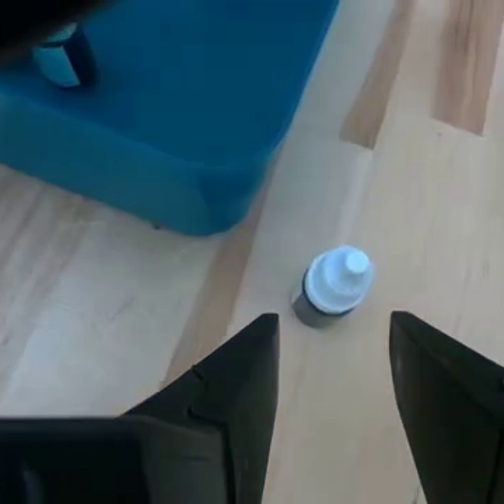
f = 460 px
How should I move — left/right, up/down — so the gripper aims at the small dark bottle @ column 62, row 55? A rough figure will do. Tell me briefly.
Answer:
Go 4 inches left and 3 inches up.
Tell me whether the jaws would still fall short of the small dark bottle @ column 62, row 55 once pushed 2 inches along their axis. (yes/no)
Answer:
yes
Determine whether the small white cap @ column 342, row 270 is within 1.6 inches of the end-effector fingertips. (yes/no)
Answer:
yes
